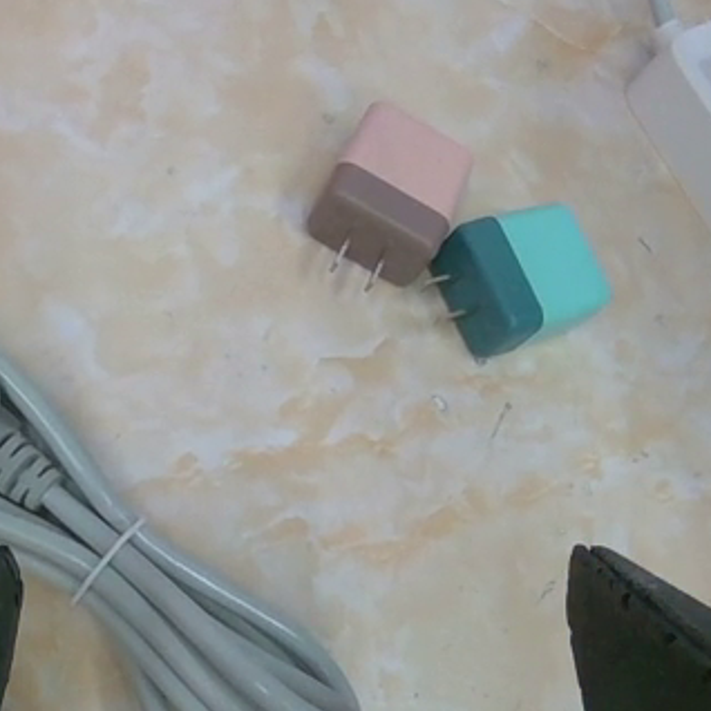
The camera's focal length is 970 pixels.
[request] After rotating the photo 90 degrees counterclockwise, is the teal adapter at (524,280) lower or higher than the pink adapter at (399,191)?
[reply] higher
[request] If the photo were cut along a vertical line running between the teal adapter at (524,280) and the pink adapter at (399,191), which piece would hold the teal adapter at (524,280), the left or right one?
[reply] right
